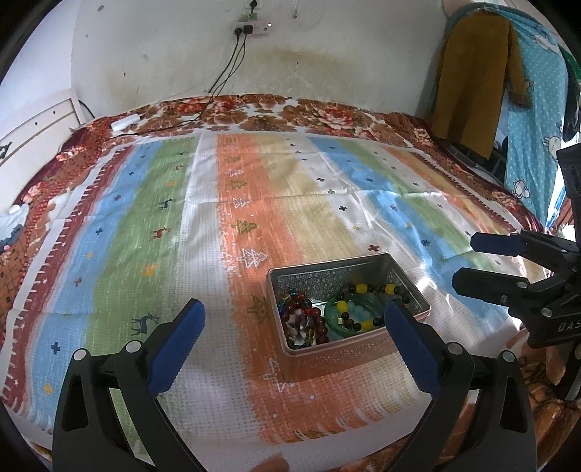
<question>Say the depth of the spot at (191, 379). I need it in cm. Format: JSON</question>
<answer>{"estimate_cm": 16.8}</answer>
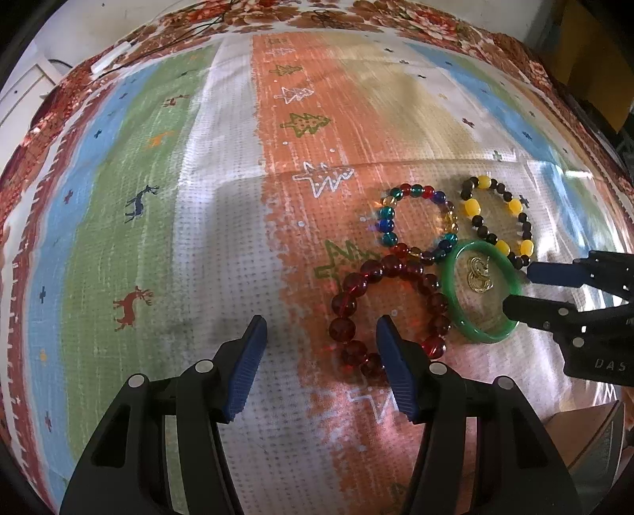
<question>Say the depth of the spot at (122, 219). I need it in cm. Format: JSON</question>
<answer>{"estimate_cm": 14.0}</answer>
